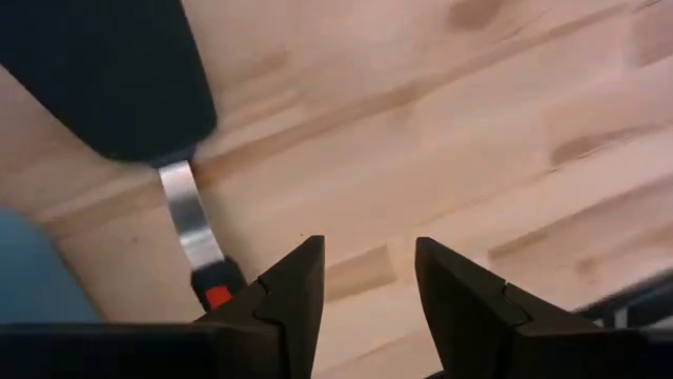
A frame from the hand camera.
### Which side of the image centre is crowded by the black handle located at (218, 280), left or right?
left

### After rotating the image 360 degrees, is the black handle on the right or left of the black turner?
right

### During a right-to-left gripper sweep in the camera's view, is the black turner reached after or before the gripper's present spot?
after

